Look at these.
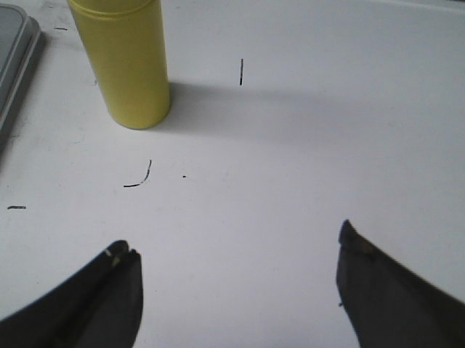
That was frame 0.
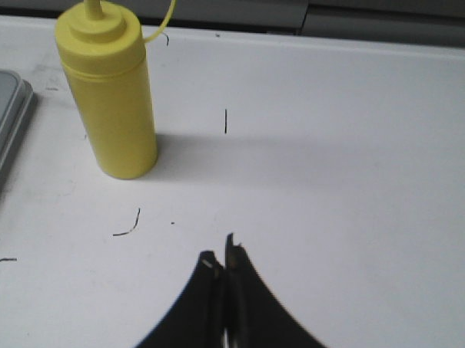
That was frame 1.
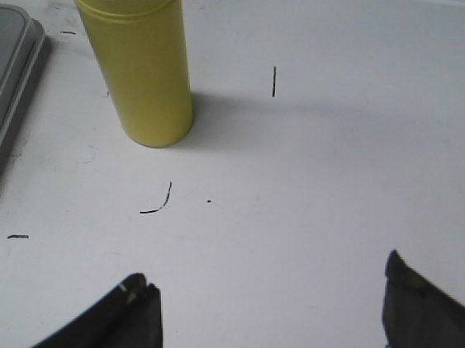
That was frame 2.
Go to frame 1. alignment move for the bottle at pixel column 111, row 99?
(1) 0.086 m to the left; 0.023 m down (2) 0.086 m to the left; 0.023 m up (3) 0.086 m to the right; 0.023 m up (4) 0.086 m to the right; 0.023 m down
(2)

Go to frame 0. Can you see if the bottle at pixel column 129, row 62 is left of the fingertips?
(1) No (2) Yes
(2)

